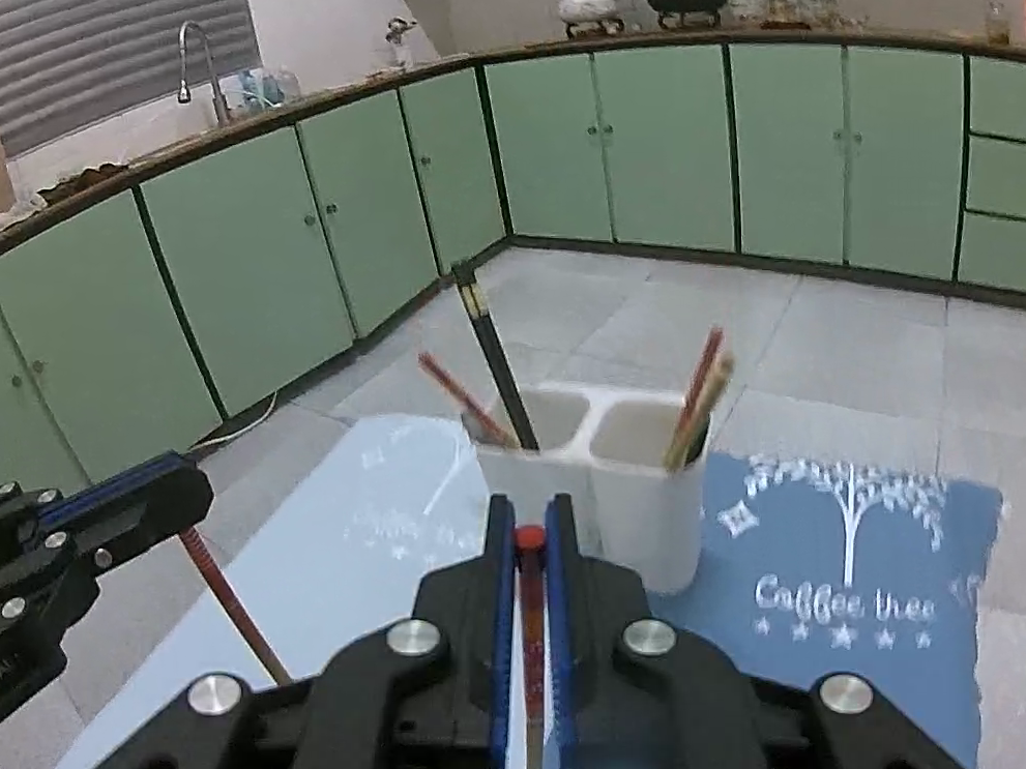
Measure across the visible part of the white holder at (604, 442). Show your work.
Real span ≈ 14.0 cm
Edge pixels: (485, 477), (701, 495)
Span in pixels = √((701 - 485)² + (495 - 477)²) = 217 px
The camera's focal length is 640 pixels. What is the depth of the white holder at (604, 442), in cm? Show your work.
Depth = focal length × real span / span in pixels = 640 × 14.0 / 217 = 41.3 cm
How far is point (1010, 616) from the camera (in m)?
0.772
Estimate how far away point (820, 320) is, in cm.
167.0
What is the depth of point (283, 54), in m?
2.077
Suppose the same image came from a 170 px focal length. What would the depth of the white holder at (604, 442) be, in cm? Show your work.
Depth = focal length × real span / span in pixels = 170 × 14.0 / 217 = 11.0 cm
